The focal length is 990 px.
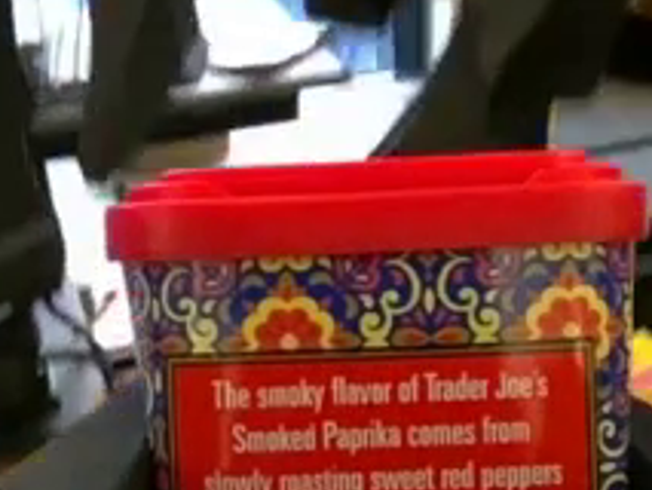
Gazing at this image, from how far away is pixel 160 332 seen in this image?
0.263 feet

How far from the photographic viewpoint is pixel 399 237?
79 mm

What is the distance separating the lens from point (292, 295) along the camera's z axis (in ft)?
0.259

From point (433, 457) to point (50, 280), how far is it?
54.5 cm

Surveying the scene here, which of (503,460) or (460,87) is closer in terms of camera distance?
(503,460)

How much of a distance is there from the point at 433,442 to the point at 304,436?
10 mm

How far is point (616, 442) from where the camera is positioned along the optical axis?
83 mm

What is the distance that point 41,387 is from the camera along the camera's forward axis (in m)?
0.626

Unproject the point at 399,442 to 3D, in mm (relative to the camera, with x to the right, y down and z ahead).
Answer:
(6, 16, 80)

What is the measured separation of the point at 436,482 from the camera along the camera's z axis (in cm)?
8.0

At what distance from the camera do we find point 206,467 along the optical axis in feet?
0.262

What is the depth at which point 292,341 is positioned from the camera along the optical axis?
3.12 inches

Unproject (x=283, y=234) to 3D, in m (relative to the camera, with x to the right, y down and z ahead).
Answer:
(-0.004, -0.001, 0.078)

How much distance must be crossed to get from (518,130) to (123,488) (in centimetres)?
15.5

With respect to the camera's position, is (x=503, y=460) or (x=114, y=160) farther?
(x=114, y=160)

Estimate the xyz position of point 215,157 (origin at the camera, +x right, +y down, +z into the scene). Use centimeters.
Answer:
(-12.5, -9.8, 110.8)

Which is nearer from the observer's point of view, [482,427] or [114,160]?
[482,427]

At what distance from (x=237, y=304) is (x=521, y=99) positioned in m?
0.144

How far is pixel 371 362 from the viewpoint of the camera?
0.079 meters
